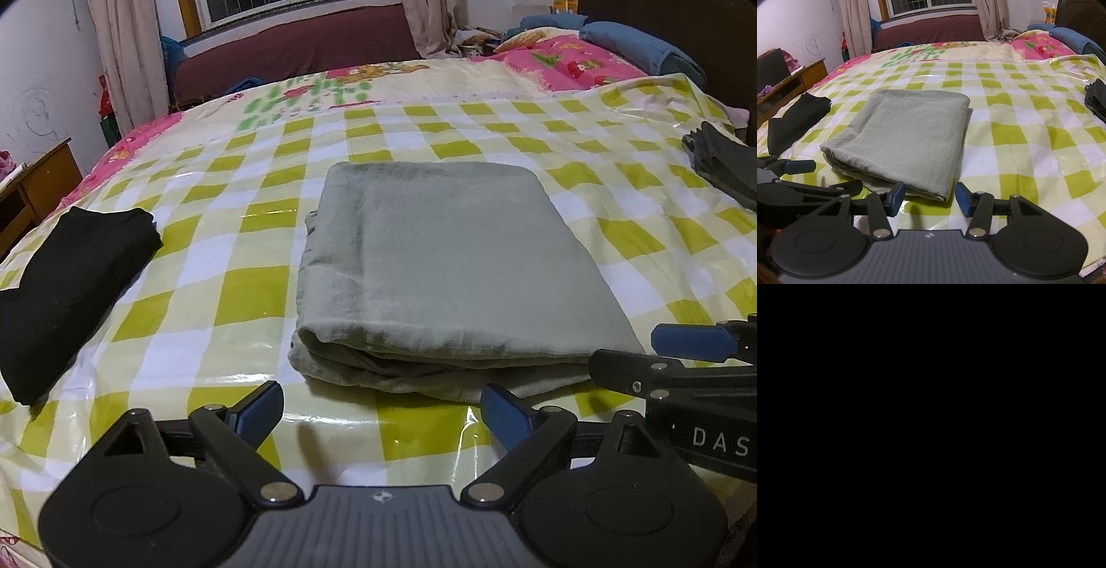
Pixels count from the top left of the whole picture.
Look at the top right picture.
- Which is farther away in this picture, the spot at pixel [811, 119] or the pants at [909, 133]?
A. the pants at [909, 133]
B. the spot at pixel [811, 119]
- B. the spot at pixel [811, 119]
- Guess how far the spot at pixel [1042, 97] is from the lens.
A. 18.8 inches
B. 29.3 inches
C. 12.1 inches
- C. 12.1 inches
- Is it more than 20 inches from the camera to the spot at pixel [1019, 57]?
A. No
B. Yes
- B. Yes
